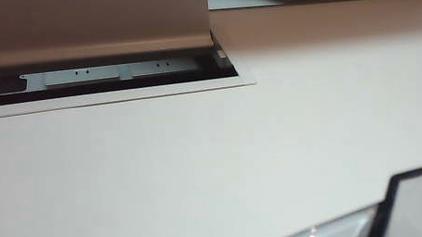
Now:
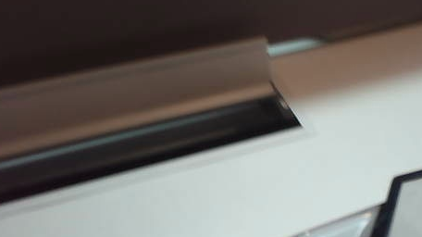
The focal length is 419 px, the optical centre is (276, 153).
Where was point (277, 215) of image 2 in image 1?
[185, 166]
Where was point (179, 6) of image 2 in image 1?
out of view
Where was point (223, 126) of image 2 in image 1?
[138, 68]
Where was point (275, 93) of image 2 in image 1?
[211, 42]
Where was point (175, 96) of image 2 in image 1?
[83, 32]
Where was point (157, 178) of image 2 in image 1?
[34, 115]
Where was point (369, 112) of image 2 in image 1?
[321, 69]
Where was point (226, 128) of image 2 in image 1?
[141, 70]
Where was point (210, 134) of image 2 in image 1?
[119, 75]
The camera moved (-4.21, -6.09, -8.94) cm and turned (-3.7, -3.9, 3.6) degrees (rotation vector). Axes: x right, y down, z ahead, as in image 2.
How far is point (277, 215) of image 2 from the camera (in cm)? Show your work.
Same point in image 1: (185, 166)
Lens distortion: small
Without the rotation = (185, 166) rotated by (3.7, 3.9, -3.6) degrees = (215, 144)
Disparity in y = 144 - 215 = -71 px
Pixels from centre = 144 - 153 = -9 px
Depth = (focal length * move down - pixels from centre * move ahead) / disparity = (419 * (-6.09) - (-9) * (-8.94)) / (-71) = (-2551.71 - 80.46) / (-71) = -2632.17 / (-71) = 37.1 cm
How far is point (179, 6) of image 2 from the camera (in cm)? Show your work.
Same point in image 1: out of view, so can't triangulate
Estimated depth: about 44.5 cm
